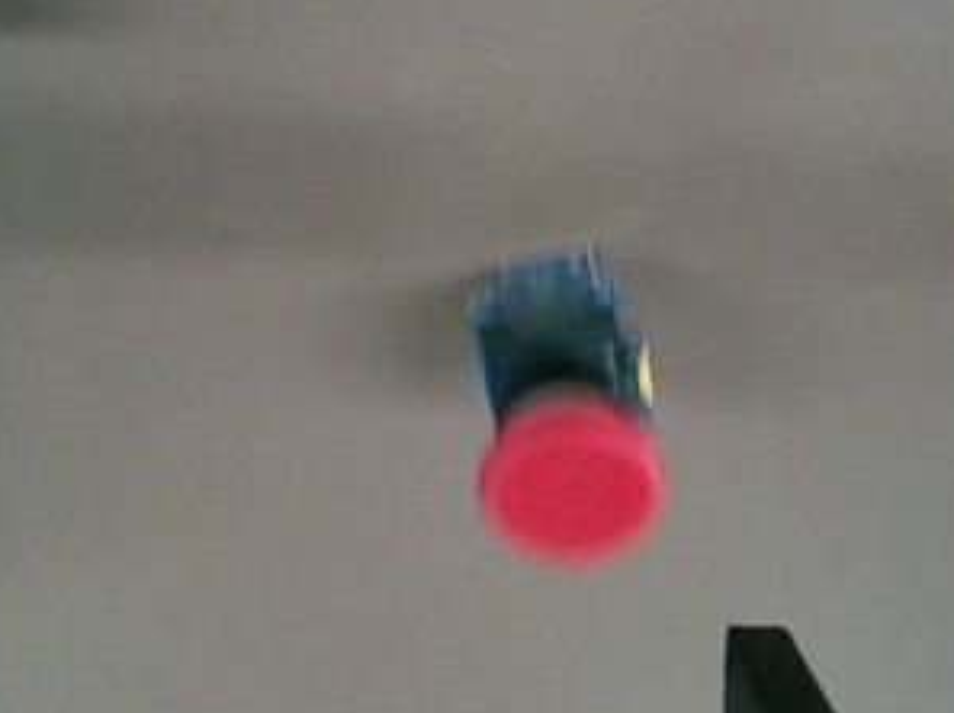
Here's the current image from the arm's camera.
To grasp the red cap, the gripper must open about 0.036 m.
